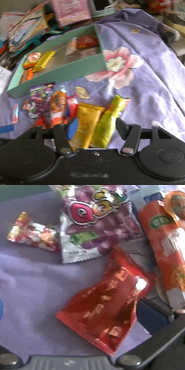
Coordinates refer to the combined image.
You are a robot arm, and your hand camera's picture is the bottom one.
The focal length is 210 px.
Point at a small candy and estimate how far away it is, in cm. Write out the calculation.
Pixel: (33, 232)
Edges: (12, 225), (58, 236)
Size in pixels = √((58 - 12)² + (236 - 225)²) = 47 px
Real size ≈ 4.8 cm
Depth = focal length · real size / size in pixels = 210 · 4.8 / 47 = 21.4 cm
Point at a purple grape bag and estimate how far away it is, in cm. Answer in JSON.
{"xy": [88, 217], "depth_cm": 20.8}
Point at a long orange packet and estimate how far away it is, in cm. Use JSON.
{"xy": [173, 248], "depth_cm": 17.9}
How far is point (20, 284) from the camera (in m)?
0.19
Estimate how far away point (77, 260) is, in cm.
19.6
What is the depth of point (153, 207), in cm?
19.5
